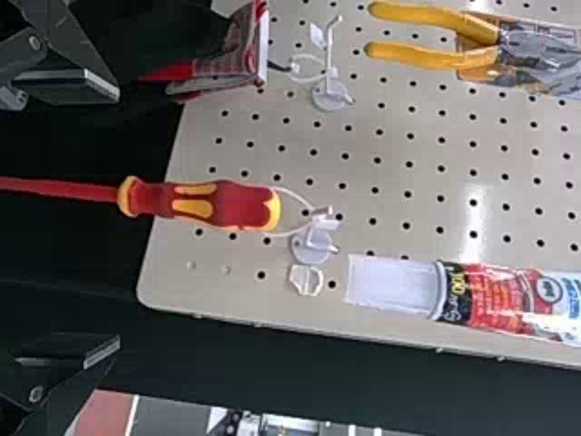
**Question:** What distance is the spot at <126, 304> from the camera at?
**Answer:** 35.6 centimetres.

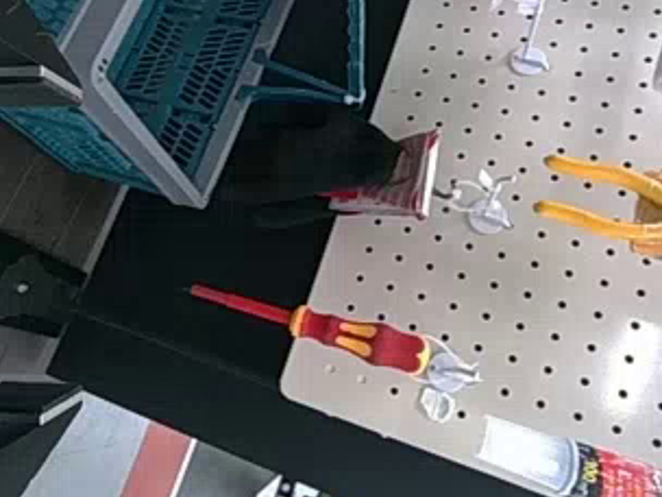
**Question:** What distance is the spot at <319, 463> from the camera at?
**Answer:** 44.9 centimetres.

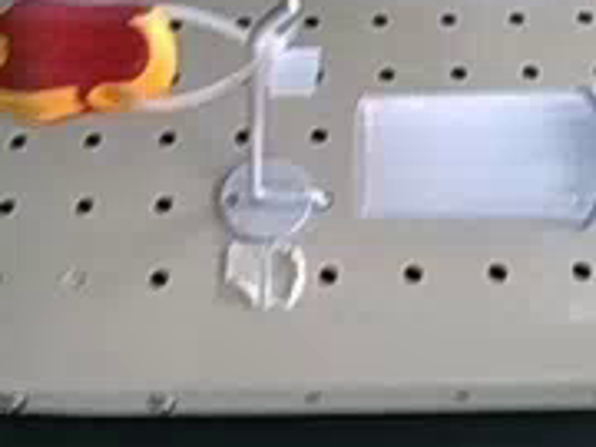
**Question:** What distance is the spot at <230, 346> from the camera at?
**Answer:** 23.9 centimetres.

